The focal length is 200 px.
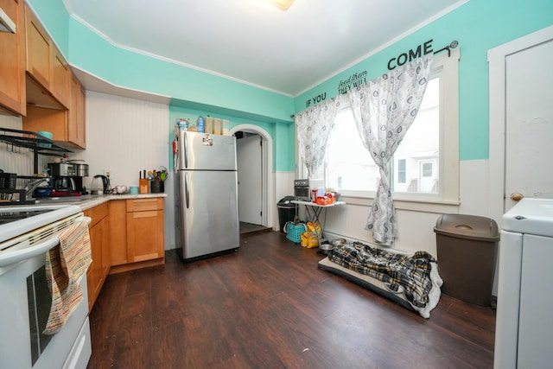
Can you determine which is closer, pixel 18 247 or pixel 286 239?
pixel 18 247

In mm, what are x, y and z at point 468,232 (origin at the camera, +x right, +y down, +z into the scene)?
(1593, 394, 1647)

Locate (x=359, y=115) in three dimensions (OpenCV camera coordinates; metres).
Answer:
(1.16, -0.97, 2.79)

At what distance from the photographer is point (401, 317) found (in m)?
1.52

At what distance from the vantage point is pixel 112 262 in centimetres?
220

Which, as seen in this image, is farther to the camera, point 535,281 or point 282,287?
point 282,287

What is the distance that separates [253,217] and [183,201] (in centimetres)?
218

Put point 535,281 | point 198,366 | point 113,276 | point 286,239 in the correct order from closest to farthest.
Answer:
point 535,281, point 198,366, point 113,276, point 286,239

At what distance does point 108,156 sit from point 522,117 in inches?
174

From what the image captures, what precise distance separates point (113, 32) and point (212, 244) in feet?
9.23

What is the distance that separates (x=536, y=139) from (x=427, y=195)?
89 cm

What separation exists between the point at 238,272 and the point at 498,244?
2.35m

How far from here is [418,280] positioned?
1.73 m

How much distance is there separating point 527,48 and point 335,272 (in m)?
2.54

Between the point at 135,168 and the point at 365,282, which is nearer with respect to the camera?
the point at 365,282

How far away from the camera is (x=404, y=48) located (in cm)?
236

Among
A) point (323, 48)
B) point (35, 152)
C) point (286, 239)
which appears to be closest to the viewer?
point (35, 152)

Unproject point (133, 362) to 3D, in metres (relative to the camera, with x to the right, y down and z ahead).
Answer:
(-0.83, 1.04, 1.16)

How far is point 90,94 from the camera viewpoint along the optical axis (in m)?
2.58

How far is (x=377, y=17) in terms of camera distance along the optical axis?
213 cm

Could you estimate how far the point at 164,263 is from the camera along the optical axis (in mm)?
2551

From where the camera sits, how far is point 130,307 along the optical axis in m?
1.66

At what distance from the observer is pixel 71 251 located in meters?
0.81
